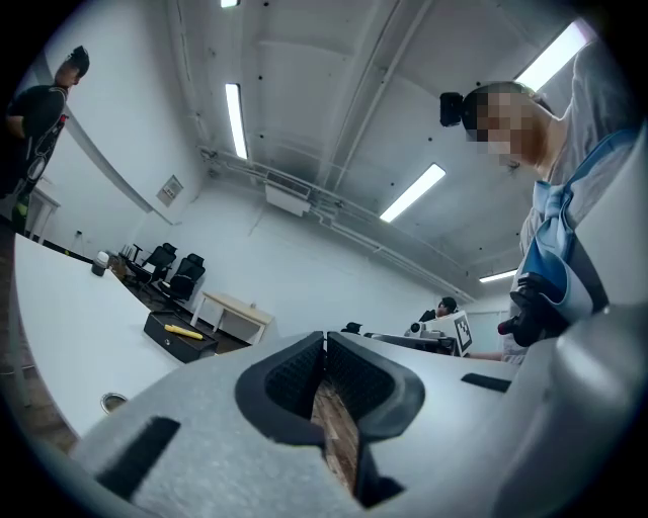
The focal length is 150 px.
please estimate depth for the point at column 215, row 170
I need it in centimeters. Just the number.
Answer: 308.3
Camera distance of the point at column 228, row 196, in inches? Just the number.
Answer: 126.0
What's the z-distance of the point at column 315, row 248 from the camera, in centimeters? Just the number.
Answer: 337.7
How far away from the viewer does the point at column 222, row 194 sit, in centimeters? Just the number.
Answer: 317.1
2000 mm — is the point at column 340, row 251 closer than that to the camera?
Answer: no
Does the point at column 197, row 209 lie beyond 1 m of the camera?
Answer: yes
